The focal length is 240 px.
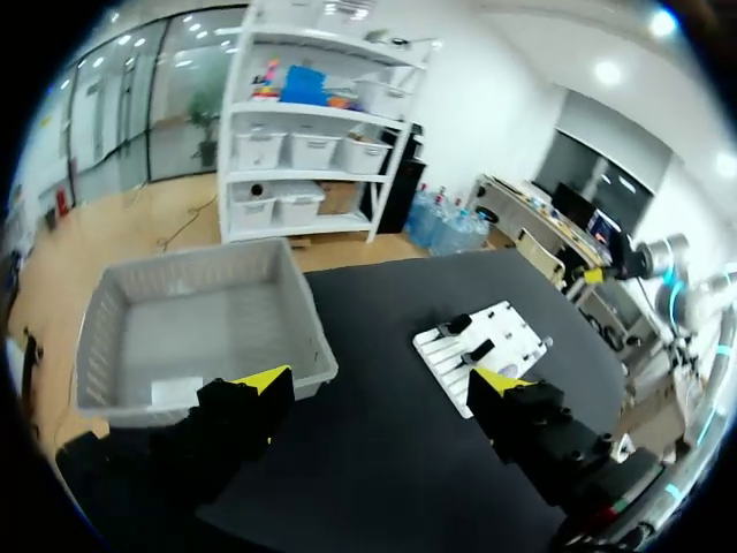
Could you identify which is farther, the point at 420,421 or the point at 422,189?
the point at 422,189

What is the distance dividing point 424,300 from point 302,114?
5.678ft

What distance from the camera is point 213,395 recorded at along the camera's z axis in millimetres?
61

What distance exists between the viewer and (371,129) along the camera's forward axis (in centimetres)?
172.3

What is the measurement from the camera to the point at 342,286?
432 mm

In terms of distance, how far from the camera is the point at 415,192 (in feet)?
6.39

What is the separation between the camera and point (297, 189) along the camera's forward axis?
1.52 metres

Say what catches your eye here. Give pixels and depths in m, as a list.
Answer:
- board (508, 346): 0.416 m
- grey box (302, 294): 0.289 m

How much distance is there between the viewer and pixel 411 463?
0.23 metres

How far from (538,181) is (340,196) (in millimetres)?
2676

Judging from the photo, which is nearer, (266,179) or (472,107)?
(266,179)

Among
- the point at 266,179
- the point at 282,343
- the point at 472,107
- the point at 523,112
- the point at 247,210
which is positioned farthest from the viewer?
the point at 523,112

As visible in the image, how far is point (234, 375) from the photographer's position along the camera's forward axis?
254mm

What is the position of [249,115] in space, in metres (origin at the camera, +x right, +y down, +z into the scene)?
(-0.929, -1.181, 1.246)

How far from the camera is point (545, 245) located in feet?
7.86

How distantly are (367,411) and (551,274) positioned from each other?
5.249ft

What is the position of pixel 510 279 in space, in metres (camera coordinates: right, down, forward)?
(0.380, -0.006, 0.632)

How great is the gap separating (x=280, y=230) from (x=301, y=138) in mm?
640
